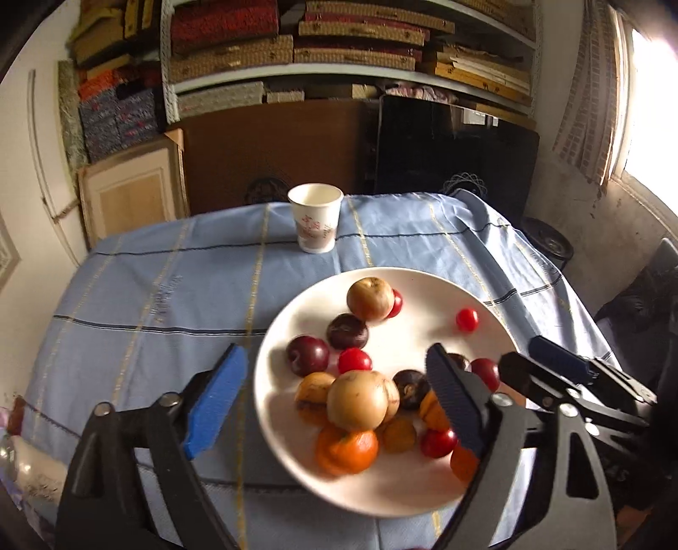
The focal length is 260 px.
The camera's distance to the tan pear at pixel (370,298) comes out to 24.0 centimetres.
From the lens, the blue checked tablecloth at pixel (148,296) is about 29.9 centimetres away.
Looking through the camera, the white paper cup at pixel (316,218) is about 33.1 centimetres away.
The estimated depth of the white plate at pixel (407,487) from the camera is 15.0 centimetres.
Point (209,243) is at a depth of 39.0 centimetres.
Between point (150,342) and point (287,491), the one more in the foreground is point (287,491).
